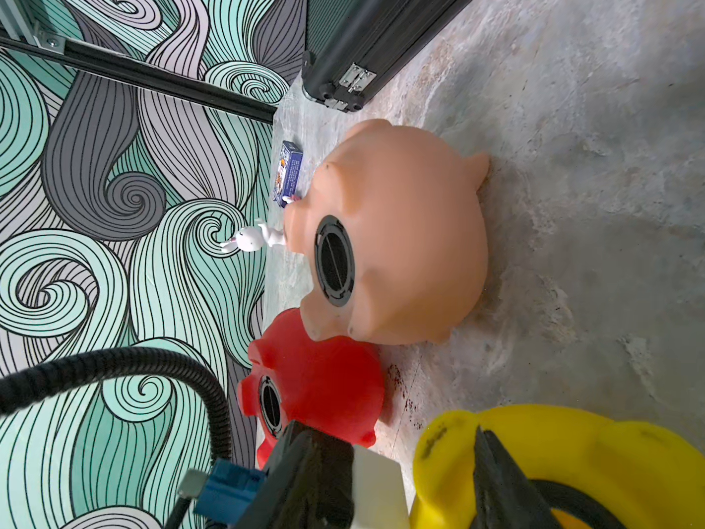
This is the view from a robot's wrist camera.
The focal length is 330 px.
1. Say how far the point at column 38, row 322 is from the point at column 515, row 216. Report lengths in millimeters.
754 millimeters.
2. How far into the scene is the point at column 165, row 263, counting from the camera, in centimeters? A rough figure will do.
70 centimeters.
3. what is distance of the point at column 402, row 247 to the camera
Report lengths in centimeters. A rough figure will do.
14 centimeters.
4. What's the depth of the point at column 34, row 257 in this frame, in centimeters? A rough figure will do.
61 centimeters.
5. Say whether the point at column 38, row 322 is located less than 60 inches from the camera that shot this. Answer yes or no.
Yes.
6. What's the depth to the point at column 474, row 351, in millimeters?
201 millimeters.
